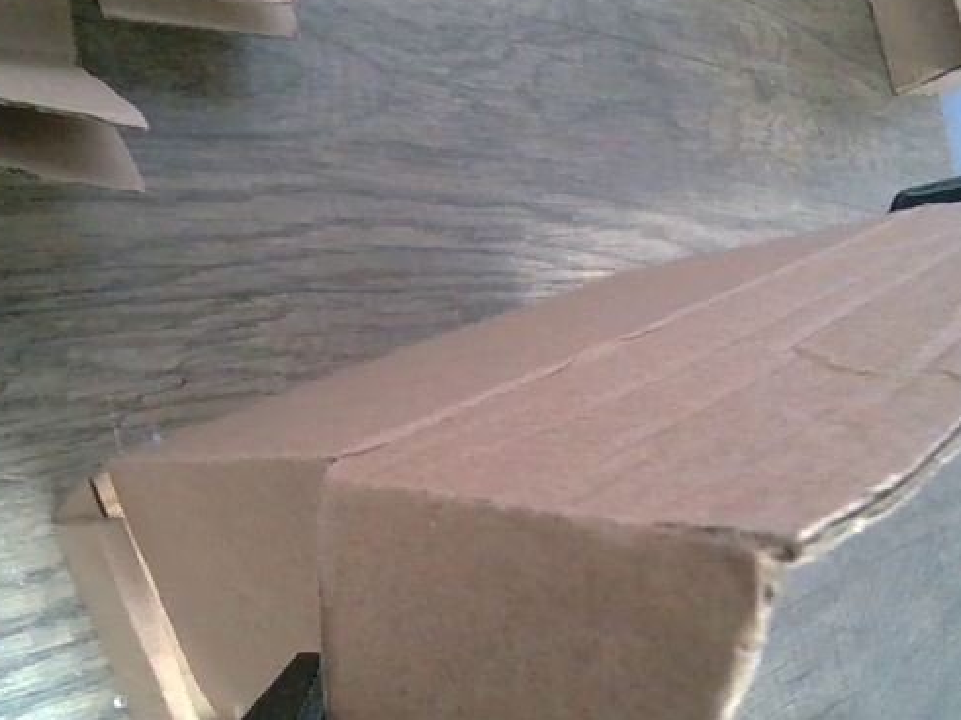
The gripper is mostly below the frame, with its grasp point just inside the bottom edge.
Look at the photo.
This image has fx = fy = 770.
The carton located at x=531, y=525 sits 4.4 centimeters from the gripper's fingertips.
